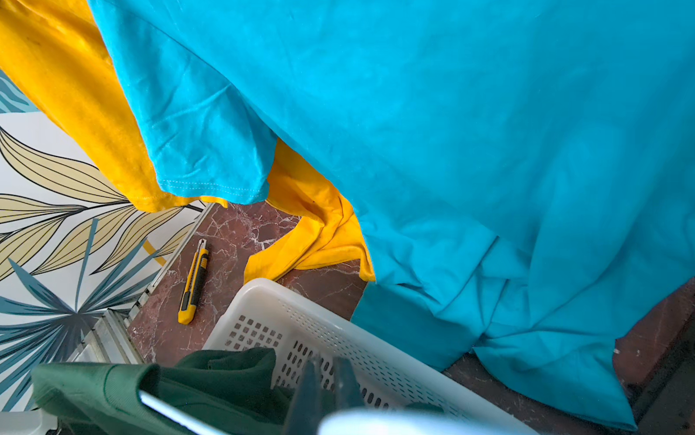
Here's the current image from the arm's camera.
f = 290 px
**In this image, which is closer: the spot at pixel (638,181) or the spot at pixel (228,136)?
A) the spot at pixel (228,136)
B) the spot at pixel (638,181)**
B) the spot at pixel (638,181)

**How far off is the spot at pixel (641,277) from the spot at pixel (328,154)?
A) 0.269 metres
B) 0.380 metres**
A) 0.269 metres

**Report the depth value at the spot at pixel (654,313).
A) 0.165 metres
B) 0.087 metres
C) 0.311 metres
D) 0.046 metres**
C) 0.311 metres

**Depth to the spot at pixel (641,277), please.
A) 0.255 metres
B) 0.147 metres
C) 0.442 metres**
A) 0.255 metres

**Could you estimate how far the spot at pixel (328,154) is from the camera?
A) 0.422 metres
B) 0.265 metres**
B) 0.265 metres

